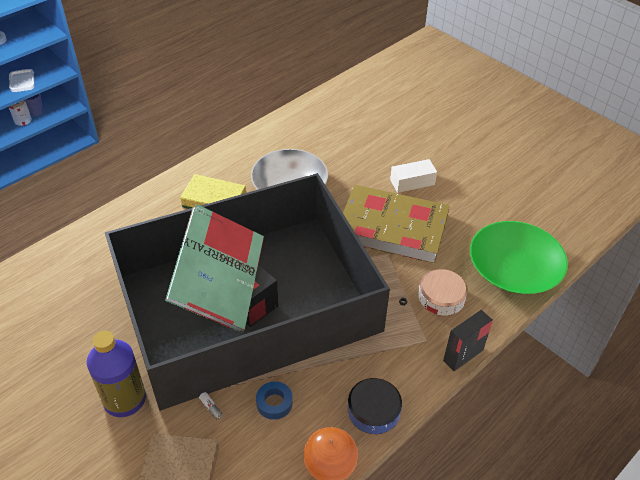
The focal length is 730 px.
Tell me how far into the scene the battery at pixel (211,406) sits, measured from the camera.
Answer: 1.16 metres
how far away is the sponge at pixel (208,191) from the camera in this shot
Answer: 1.47 metres
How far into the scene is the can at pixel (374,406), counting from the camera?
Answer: 1.14 metres
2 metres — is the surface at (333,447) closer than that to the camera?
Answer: yes
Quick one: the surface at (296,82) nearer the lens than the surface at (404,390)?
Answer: no
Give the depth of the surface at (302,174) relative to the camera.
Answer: 1.54 metres
